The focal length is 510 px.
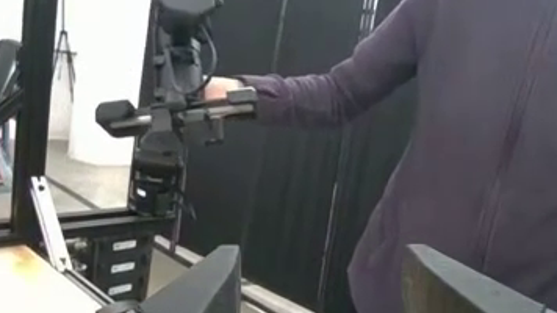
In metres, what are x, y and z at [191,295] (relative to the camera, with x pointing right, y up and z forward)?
(-0.014, -0.022, 0.079)

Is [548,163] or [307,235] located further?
[307,235]

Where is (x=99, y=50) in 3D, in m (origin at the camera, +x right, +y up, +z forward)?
(-1.237, 0.727, 3.538)

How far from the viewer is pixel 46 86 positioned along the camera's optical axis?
732 millimetres

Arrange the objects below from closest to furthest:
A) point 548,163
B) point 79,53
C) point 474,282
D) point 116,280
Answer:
point 474,282, point 548,163, point 116,280, point 79,53

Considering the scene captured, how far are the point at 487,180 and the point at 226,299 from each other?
56.2 centimetres

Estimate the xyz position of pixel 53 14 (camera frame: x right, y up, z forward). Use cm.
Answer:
(-31.4, 19.8, 71.7)

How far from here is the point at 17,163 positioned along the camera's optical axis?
0.733 m

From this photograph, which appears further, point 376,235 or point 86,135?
point 86,135

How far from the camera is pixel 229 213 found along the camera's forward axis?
2564 millimetres

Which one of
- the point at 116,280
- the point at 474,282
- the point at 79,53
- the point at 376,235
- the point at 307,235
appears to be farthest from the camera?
the point at 79,53

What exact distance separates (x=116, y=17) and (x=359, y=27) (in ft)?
6.960

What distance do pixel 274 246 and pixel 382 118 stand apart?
800 mm

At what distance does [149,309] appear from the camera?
0.241 ft

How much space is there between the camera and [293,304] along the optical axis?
2.308 meters

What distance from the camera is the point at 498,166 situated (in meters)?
0.581

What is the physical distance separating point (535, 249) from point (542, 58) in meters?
0.214

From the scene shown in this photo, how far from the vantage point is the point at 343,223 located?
2139 millimetres

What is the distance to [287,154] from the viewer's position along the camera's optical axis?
7.624ft

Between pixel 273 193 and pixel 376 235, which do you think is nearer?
pixel 376 235

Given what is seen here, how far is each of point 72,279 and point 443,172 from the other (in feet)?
1.697

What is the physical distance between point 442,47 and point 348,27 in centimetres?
148.3

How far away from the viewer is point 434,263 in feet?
0.305
